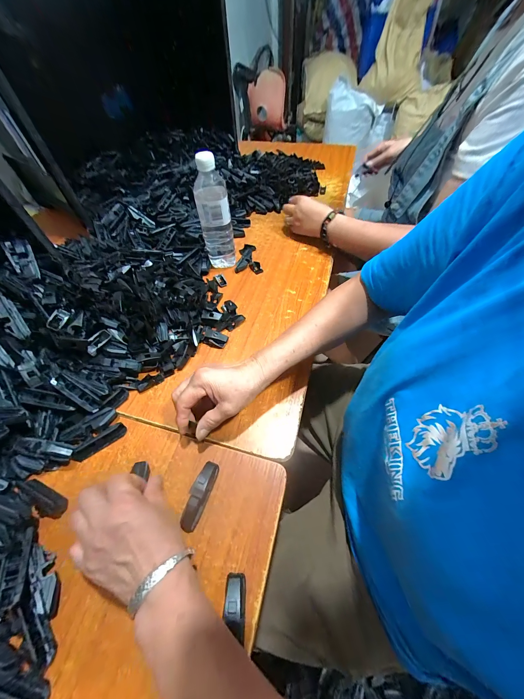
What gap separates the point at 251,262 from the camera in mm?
595

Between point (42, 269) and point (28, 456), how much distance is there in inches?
11.72

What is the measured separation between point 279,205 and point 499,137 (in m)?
0.495

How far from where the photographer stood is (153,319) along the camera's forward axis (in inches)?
17.71

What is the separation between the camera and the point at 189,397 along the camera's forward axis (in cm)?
31.4

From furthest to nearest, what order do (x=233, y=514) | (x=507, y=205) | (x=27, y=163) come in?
(x=27, y=163), (x=233, y=514), (x=507, y=205)

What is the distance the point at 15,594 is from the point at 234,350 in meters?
0.375

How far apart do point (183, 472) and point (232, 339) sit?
0.754 feet

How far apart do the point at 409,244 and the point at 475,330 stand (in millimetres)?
138

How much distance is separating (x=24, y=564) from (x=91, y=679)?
0.130 metres

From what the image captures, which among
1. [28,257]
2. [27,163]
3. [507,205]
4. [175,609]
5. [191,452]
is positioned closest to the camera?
[507,205]

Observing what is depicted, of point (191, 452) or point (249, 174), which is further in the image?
point (249, 174)

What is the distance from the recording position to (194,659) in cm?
18.6

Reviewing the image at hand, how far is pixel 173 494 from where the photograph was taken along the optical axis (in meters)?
0.325

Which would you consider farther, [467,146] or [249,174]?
[249,174]

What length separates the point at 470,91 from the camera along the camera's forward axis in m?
0.420

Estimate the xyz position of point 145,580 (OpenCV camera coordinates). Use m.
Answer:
(-0.103, 0.205, 0.222)

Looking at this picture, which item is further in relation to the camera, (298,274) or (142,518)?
(298,274)

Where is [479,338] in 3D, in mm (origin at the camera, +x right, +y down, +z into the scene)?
(164, -8, 189)

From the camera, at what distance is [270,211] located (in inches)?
29.08

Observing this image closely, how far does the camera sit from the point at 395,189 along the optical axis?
0.600m

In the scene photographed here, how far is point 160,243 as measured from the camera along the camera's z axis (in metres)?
0.625

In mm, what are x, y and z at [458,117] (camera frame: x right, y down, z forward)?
(331, -391, 422)
